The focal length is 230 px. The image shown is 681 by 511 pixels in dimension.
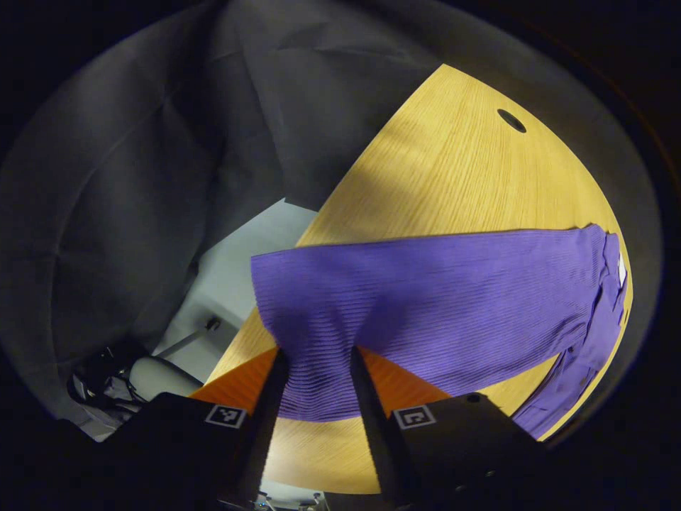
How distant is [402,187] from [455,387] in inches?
6.89

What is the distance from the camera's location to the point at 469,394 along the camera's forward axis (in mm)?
66

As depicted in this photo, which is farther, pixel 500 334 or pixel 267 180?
pixel 267 180

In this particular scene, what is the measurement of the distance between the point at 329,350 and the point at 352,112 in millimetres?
549

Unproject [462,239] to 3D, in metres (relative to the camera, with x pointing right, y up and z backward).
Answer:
(0.093, 0.014, -0.154)

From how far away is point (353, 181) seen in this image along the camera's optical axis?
0.154 meters

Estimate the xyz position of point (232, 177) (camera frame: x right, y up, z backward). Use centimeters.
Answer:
(-30.6, 25.9, -56.7)

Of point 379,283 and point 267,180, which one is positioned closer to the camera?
point 379,283

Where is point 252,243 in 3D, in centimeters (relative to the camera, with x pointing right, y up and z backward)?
(-32.5, 5.1, -80.1)

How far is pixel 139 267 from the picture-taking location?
0.360m

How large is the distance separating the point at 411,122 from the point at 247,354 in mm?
257

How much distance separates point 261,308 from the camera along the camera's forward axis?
0.132m

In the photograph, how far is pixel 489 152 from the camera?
0.597ft

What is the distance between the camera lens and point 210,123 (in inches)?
14.48

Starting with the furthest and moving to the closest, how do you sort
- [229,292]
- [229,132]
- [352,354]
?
[229,292]
[229,132]
[352,354]

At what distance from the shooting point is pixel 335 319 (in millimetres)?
134

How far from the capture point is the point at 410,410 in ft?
0.212

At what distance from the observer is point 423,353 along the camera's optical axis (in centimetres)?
13.5

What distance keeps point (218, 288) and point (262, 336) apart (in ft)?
2.481

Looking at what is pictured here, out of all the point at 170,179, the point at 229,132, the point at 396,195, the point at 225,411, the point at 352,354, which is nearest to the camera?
the point at 225,411

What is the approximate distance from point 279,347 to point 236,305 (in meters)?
0.736

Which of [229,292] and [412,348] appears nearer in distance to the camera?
[412,348]

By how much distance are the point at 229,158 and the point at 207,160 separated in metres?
0.085
